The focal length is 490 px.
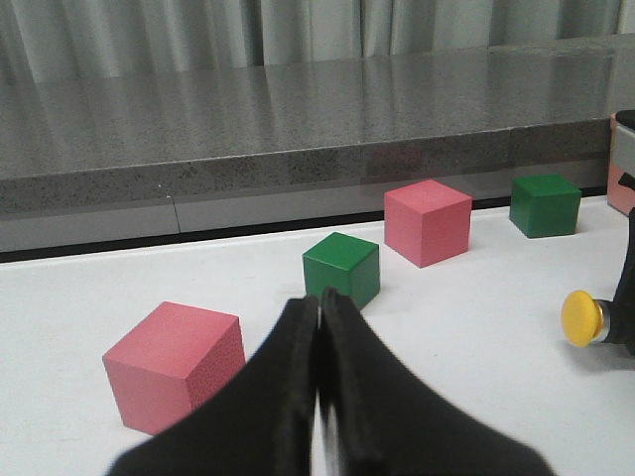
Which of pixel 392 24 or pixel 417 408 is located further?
pixel 392 24

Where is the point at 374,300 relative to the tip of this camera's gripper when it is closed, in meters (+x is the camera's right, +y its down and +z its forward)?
(0.050, 0.039, 0.309)

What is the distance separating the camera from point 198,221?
1.790ft

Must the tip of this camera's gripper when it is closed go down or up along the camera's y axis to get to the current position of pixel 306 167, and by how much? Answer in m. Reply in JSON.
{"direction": "up", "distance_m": 0.087}

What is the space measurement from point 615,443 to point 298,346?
0.948 feet

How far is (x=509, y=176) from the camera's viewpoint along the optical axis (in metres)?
0.556

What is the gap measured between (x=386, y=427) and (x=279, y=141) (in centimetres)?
49.5

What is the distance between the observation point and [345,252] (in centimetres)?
41.1

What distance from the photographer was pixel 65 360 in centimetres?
38.7

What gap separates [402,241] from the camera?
48.1 cm

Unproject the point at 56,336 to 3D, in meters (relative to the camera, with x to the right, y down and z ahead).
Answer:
(-0.220, 0.100, 0.415)

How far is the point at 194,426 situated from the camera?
62mm

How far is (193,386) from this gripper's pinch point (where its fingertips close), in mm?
196

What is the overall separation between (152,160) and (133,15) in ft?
2.145

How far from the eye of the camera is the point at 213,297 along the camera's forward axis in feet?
1.469

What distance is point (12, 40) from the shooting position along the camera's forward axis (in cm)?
100.1

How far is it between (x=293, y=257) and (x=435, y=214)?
0.149 m

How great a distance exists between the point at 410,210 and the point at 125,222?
0.305 meters

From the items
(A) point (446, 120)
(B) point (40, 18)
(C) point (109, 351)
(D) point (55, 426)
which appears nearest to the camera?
(C) point (109, 351)

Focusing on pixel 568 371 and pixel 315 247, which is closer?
pixel 568 371

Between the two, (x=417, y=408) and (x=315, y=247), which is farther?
(x=315, y=247)

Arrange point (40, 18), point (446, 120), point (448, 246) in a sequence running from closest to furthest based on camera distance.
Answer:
point (448, 246), point (446, 120), point (40, 18)

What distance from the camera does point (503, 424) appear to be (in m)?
0.305

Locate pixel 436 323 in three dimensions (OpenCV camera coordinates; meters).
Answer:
(0.095, 0.085, 0.394)

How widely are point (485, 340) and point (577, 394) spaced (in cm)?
7.0

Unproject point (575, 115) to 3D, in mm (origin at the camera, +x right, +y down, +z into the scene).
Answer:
(288, -114, 551)

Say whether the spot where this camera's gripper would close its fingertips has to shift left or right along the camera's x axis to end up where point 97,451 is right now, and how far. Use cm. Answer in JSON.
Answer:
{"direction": "left", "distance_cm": 13.7}
